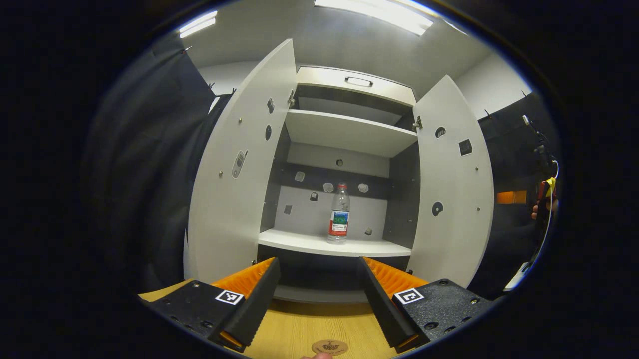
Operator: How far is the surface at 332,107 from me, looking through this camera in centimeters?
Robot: 62.1
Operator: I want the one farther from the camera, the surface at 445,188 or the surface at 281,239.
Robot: surface at 281,239
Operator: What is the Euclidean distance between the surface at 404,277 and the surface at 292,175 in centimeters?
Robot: 62.3
